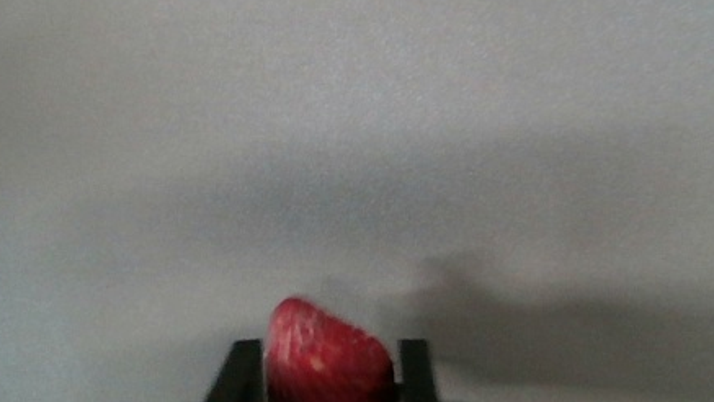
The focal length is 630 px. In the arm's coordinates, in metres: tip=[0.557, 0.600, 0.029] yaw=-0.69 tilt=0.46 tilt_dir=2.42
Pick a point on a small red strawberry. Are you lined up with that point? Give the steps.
Small red strawberry: pixel (329, 370)
Spot straight below the gripper: (330, 374)
Error right in the image ≈ 0.011 m
Error up in the image ≈ 0.012 m
Image right, in the arm's axes = (cos(yaw), sin(yaw)) = (cos(-0.69), sin(-0.69)) = (0.771, -0.637)
Image up, in the arm's axes = (-sin(yaw), cos(yaw)) = (0.637, 0.771)
Move = error right × image right + error up × image up = 0.011 × (0.771, -0.637) + 0.012 × (0.637, 0.771) = (0.016, 0.002) m
New position = tip + move = (0.557, 0.600) + (0.016, 0.002) = (0.573, 0.602) m
Length of the move = √(0.016² + 0.002²) = 0.016 m
Lined up (within 0.02 m)? 0.016 < 0.02, so yes
